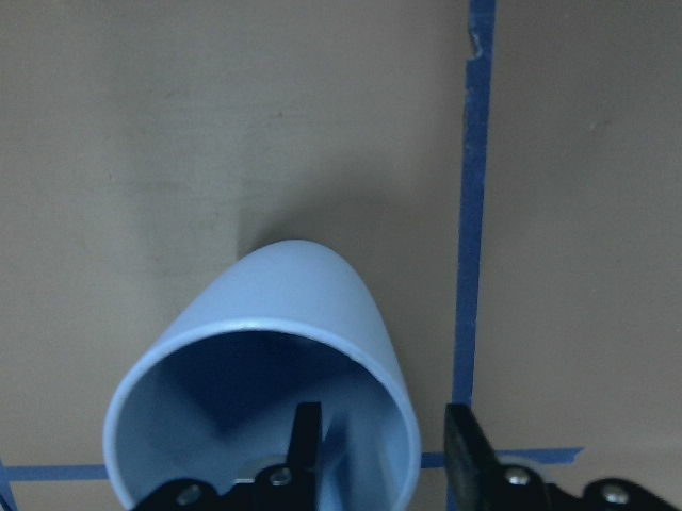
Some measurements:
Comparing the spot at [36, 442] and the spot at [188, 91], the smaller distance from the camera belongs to the spot at [188, 91].
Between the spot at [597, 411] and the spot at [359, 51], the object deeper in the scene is the spot at [597, 411].
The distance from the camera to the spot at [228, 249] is 221 millimeters.
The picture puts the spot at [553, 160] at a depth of 208 millimeters.
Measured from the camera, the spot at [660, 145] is 206 millimeters away.
